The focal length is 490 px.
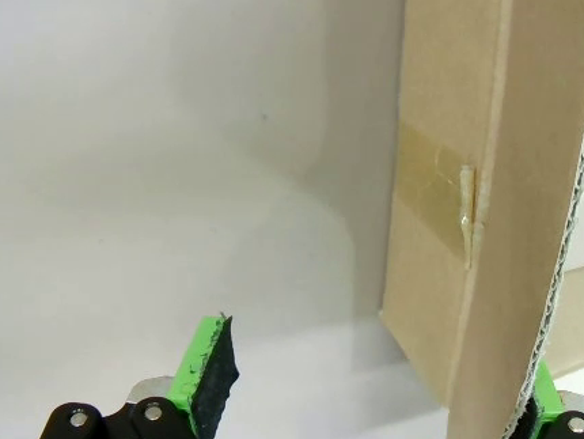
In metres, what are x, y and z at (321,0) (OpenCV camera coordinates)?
(0.012, -0.109, 0.228)

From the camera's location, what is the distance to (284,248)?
0.882ft

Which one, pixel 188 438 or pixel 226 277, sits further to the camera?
pixel 226 277

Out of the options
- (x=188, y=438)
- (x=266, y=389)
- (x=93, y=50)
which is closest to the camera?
(x=188, y=438)

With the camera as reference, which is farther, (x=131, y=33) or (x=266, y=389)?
(x=266, y=389)

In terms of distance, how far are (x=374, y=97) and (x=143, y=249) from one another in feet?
0.475

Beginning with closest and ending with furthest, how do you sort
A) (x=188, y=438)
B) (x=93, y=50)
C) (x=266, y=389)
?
(x=188, y=438), (x=93, y=50), (x=266, y=389)

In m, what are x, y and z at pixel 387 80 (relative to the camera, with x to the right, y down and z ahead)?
(0.050, -0.075, 0.252)

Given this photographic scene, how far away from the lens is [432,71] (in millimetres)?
208

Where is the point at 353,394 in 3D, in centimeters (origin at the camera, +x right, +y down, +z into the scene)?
(4.1, 12.1, 32.3)

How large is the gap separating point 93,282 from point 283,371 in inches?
5.09

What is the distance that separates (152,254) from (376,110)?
0.462 ft

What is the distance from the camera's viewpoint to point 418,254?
238 mm

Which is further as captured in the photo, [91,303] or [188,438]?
[91,303]

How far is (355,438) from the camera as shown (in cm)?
33.9

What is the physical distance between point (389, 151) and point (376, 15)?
0.075 m

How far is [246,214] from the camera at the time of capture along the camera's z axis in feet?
0.839

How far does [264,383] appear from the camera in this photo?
0.973 ft

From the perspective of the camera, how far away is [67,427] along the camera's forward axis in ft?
0.300

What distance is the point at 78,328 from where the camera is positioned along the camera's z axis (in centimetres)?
24.8

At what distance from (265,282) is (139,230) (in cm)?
7.6

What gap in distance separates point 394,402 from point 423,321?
5.16 inches

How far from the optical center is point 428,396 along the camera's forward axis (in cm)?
34.7
